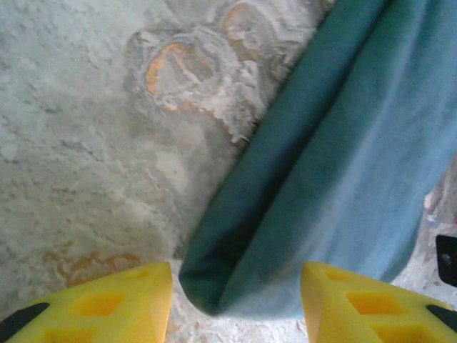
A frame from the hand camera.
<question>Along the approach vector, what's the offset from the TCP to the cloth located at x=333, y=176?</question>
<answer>2.4 cm</answer>
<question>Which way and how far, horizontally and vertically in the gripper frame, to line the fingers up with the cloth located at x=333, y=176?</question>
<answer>3.6 cm right / 2.6 cm up</answer>
